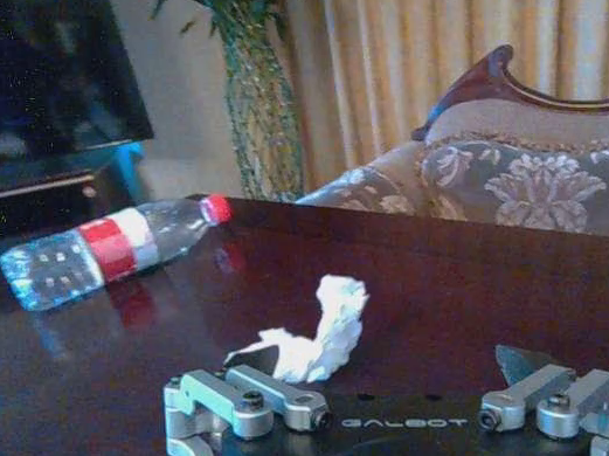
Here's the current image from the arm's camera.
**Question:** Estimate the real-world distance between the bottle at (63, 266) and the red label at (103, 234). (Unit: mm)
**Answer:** 44 millimeters

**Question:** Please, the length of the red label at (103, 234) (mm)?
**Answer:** 57 millimeters

